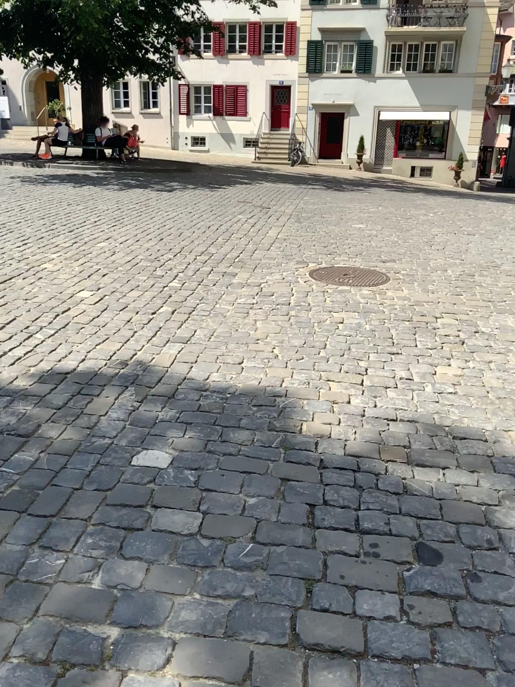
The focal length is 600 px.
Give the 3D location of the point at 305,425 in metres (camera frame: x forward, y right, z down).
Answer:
(2.96, 0.24, 0.41)

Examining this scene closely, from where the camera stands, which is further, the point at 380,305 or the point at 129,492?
the point at 380,305

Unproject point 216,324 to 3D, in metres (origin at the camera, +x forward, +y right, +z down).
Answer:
(4.29, -0.30, -0.13)

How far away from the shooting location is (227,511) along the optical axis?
2.30 metres

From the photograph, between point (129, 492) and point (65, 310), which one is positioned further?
point (65, 310)

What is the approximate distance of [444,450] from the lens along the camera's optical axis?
2.79 metres

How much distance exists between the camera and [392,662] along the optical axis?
1694 mm

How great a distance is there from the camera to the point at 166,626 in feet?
5.84

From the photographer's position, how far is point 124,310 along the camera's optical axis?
451 cm

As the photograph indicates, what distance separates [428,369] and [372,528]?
1647 millimetres

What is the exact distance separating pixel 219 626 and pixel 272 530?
0.48m

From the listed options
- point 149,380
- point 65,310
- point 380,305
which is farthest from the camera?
point 380,305

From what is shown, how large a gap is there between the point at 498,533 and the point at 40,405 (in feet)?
7.26

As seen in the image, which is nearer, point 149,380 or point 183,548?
point 183,548

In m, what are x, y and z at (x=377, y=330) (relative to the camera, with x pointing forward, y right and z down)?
(4.26, 0.86, -0.09)

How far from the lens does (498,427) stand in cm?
302

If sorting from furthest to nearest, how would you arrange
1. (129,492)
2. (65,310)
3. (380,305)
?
(380,305) > (65,310) > (129,492)

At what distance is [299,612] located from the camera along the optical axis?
72.7 inches

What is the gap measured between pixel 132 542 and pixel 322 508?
734 millimetres

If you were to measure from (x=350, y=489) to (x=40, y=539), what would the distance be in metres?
1.21

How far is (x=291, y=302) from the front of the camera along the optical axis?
481cm

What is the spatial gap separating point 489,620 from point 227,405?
163cm

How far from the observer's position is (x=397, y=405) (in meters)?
3.21
